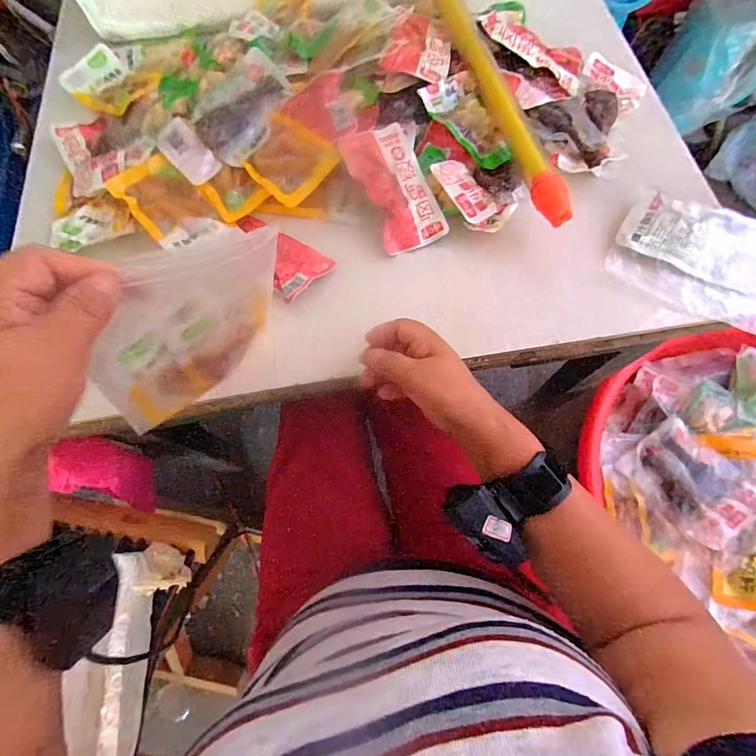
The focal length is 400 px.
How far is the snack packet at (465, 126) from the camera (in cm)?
44.8
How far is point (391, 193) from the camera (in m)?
0.435
